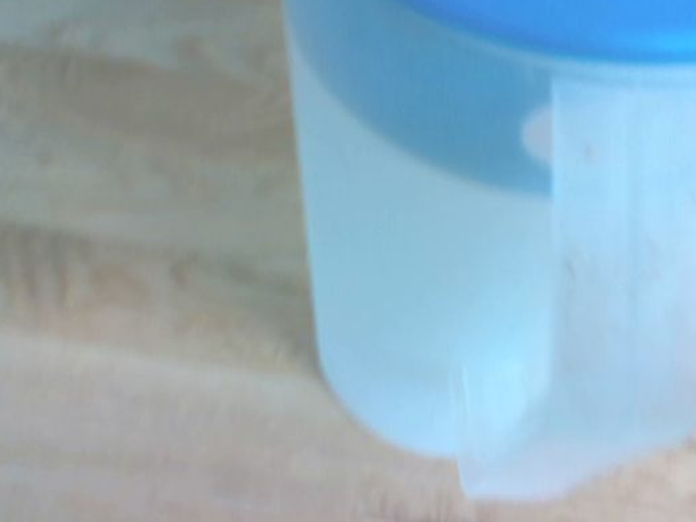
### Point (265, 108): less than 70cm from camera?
Yes

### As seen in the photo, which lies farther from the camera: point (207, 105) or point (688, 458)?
Point (207, 105)

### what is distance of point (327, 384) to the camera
Approx. 34.1cm

